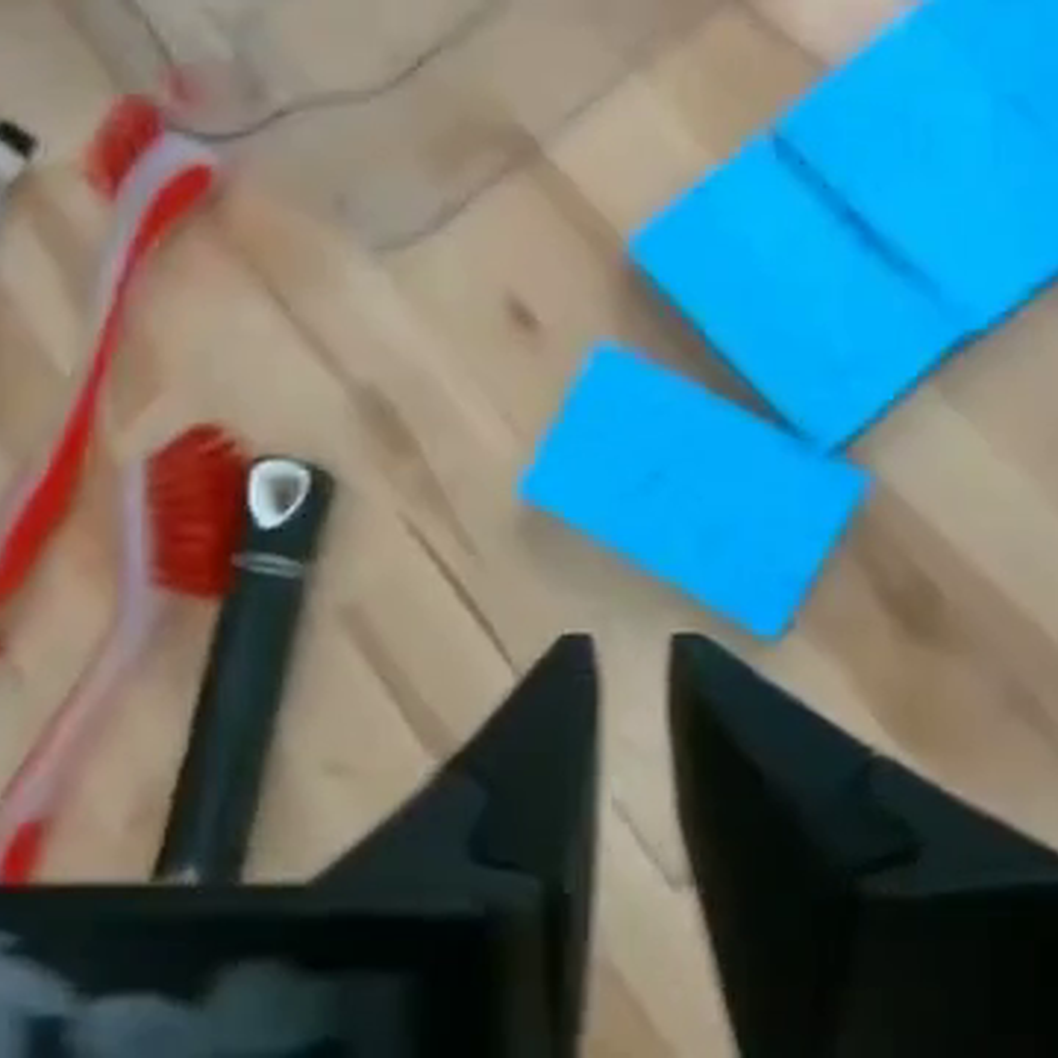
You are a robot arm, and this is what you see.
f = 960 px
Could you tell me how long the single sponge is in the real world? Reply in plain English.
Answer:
The maximum extent of the single sponge is roughly 10.4 centimeters.
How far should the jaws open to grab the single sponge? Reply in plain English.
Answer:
The real-world width of the single sponge is close to 6.4 centimeters.
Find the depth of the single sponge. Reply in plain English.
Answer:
In this image, the depth of the single sponge is roughly 32.4 centimeters.
